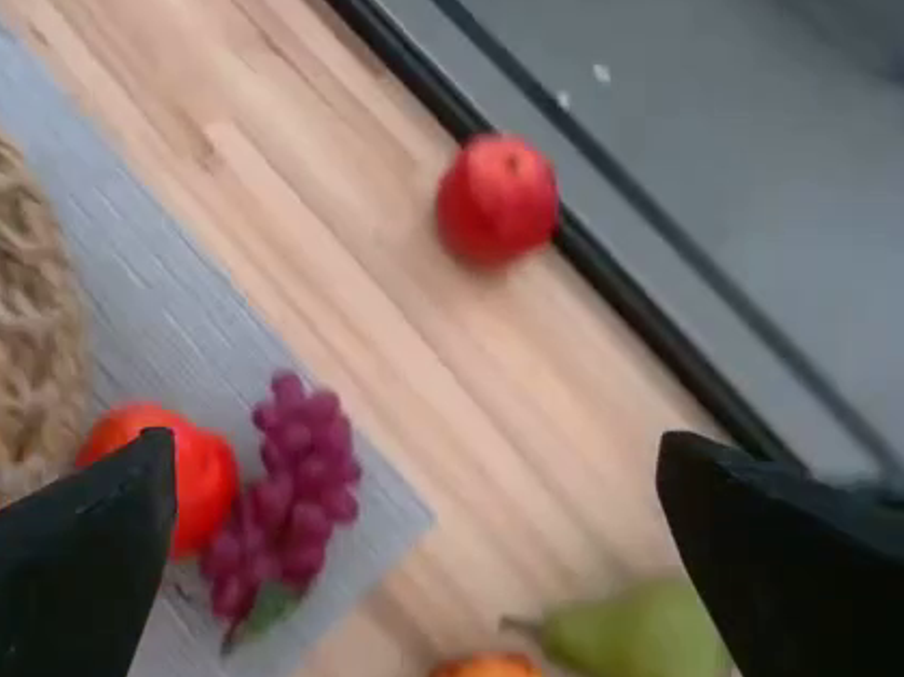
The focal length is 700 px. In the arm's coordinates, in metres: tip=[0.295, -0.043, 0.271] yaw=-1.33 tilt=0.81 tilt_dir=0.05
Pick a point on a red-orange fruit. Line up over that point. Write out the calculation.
Red-orange fruit: at (201, 484)
Where the gripper would land: (282, 590)
Error right in the picture ≈ -0.040 m
Error up in the picture ≈ 0.044 m
Picture right, in the arm's axes = (cos(yaw), sin(yaw)) = (cos(-1.33), sin(-1.33)) = (0.238, -0.971)
Picture up, in the arm's axes = (-sin(yaw), cos(yaw)) = (0.971, 0.238)
Move = error right × picture right + error up × picture up = -0.040 × (0.238, -0.971) + 0.044 × (0.971, 0.238) = (0.033, 0.049) m
Target = tip + move = (0.295, -0.043) + (0.033, 0.049) = (0.328, 0.006) m
Length of the move = √(0.033² + 0.049²) = 0.059 m
Lined up before moving (within 0.02 m)? 0.059 ≥ 0.02, so no
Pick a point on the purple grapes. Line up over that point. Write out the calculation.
Purple grapes: at (285, 507)
Where the gripper would land: (282, 590)
Error right in the picture ≈ 0.001 m
Error up in the picture ≈ 0.039 m
Picture right, in the arm's axes = (cos(yaw), sin(yaw)) = (cos(-1.33), sin(-1.33)) = (0.238, -0.971)
Picture up, in the arm's axes = (-sin(yaw), cos(yaw)) = (0.971, 0.238)
Move = error right × picture right + error up × picture up = 0.001 × (0.238, -0.971) + 0.039 × (0.971, 0.238) = (0.038, 0.008) m
Target = tip + move = (0.295, -0.043) + (0.038, 0.008) = (0.333, -0.035) m
Length of the move = √(0.038² + 0.008²) = 0.039 m
Lined up before moving (within 0.02 m)? 0.039 ≥ 0.02, so no
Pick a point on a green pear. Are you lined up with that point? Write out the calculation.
Green pear: at (639, 645)
Where the gripper would land: (282, 590)
Error right in the picture ≈ 0.176 m
Error up in the picture ≈ -0.023 m
Picture right, in the arm's axes = (cos(yaw), sin(yaw)) = (cos(-1.33), sin(-1.33)) = (0.238, -0.971)
Picture up, in the arm's axes = (-sin(yaw), cos(yaw)) = (0.971, 0.238)
Move = error right × picture right + error up × picture up = 0.176 × (0.238, -0.971) + (-0.023) × (0.971, 0.238) = (0.020, -0.176) m
Target = tip + move = (0.295, -0.043) + (0.020, -0.176) = (0.315, -0.219) m
Length of the move = √(0.020² + (-0.176)²) = 0.177 m
Lined up (within 0.02 m)? 0.177 ≥ 0.02, so no
